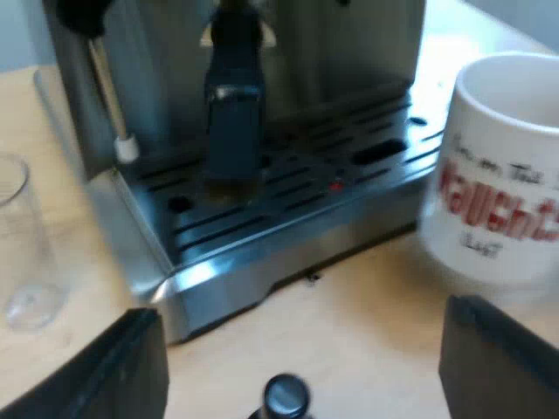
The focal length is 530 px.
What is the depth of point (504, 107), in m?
0.28
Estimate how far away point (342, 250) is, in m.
0.39
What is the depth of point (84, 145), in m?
0.37
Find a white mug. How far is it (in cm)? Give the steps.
Position in the image: (490, 214)
Edges: (489, 56), (489, 284)
Apparent span = 284 − 56 = 228 px
Real span ≈ 12.0 cm
Depth = focal length × real span / apparent span = 530 × 12.0 / 228 = 27.9 cm
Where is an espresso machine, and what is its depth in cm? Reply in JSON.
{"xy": [274, 148], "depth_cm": 41.8}
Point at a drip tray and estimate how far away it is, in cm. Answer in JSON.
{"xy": [344, 172], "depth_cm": 40.1}
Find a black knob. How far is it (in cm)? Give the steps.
Position in the image: (286, 393)
Edges: (264, 396), (309, 396)
Apparent span = 309 − 264 = 45 px
Real span ≈ 2.2 cm
Depth = focal length × real span / apparent span = 530 × 2.2 / 45 = 25.9 cm
